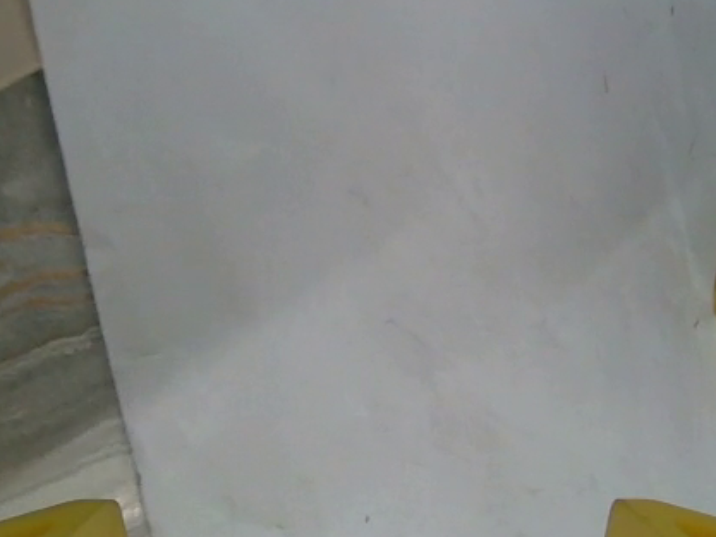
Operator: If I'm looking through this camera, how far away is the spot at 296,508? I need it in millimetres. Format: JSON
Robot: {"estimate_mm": 136}
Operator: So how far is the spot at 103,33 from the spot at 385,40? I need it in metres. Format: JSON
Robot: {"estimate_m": 0.06}
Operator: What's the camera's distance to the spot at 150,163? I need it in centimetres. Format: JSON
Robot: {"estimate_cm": 11}
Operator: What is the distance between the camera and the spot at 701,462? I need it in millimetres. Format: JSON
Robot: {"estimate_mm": 235}
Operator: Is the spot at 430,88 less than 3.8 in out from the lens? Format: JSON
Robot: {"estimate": false}
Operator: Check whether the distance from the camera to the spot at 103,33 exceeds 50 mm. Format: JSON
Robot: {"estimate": true}
